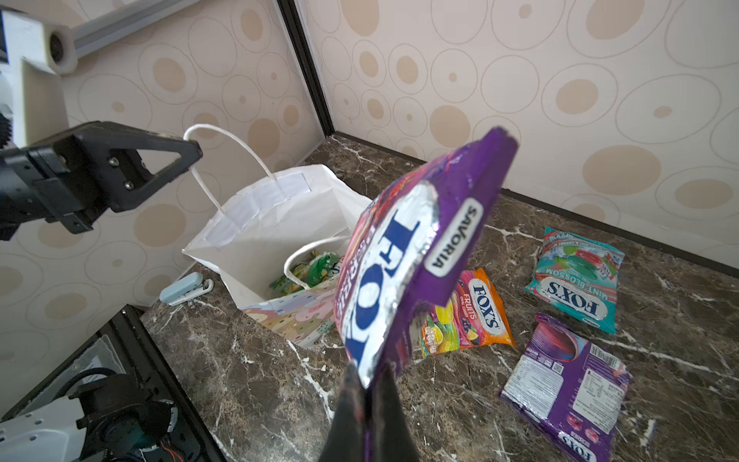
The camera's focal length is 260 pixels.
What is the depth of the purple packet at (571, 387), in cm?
35.9
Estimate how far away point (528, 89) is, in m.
0.475
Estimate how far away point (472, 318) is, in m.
0.438
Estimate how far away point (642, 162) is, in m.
0.443
